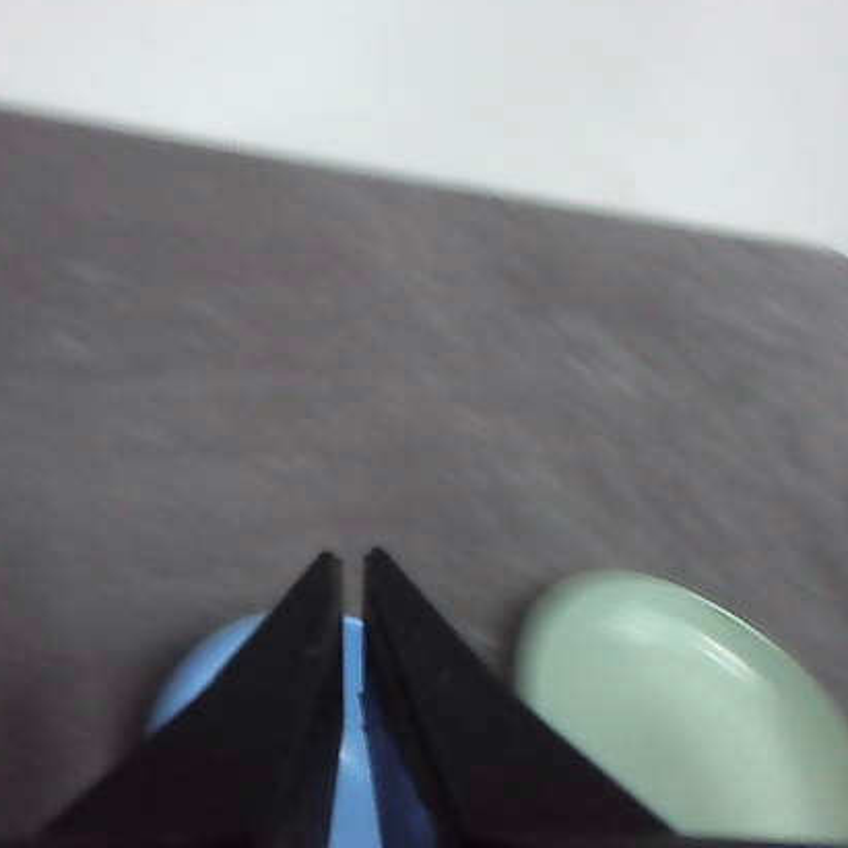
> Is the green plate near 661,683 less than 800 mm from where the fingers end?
Yep.
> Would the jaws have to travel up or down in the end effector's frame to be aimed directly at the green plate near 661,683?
Down.
